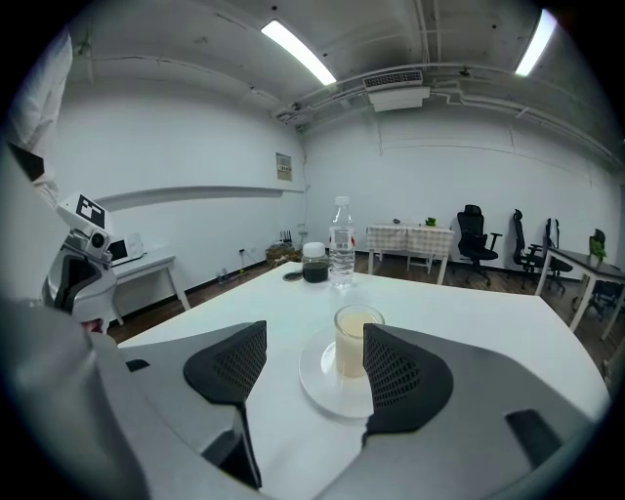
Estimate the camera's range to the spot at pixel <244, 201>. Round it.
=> 2.3 m or so.
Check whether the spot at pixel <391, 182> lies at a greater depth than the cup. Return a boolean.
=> true
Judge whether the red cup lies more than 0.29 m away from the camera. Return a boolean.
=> I don't see any red cup in this image.
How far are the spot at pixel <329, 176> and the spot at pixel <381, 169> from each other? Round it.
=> Around 1.1 m, point to point.
